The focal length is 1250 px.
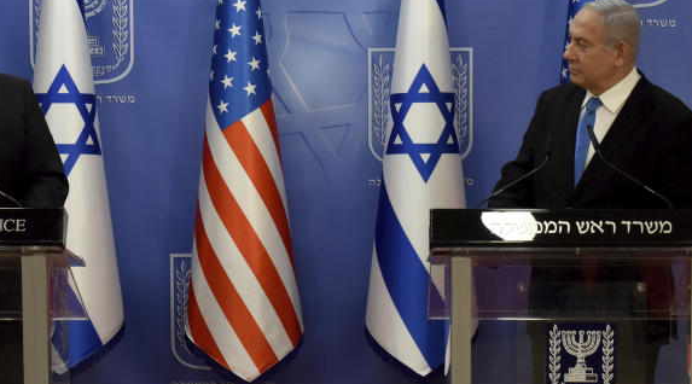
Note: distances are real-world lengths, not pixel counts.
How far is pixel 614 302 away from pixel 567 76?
1926 millimetres

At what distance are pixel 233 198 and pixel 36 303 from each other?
180 centimetres

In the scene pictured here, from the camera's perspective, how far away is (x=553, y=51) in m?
4.72

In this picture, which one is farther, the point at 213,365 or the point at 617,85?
the point at 213,365

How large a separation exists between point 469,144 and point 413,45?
0.52 m

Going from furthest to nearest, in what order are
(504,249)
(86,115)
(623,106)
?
(86,115)
(623,106)
(504,249)

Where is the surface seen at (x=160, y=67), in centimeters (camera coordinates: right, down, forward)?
(-70, -47, 467)

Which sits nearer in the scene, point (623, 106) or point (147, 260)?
point (623, 106)

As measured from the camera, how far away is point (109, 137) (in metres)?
4.69

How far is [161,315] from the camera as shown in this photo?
4.73 meters

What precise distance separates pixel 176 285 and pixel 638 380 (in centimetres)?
240

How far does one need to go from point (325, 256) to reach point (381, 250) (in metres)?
0.35

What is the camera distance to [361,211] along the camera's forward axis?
15.6 feet

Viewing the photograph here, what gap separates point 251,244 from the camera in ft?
14.3

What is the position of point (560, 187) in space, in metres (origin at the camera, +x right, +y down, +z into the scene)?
(0.58, -0.01, 3.45)

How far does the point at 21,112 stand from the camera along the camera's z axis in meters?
3.22

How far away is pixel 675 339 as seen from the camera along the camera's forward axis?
8.80 feet

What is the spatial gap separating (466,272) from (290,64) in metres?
2.18

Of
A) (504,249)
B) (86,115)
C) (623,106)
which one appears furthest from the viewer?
(86,115)

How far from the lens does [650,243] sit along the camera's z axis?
2.63 m

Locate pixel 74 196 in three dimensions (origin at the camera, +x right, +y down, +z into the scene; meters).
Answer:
(-0.95, 0.01, 4.32)

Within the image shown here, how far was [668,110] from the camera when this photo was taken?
10.9 ft

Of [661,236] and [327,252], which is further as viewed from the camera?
[327,252]
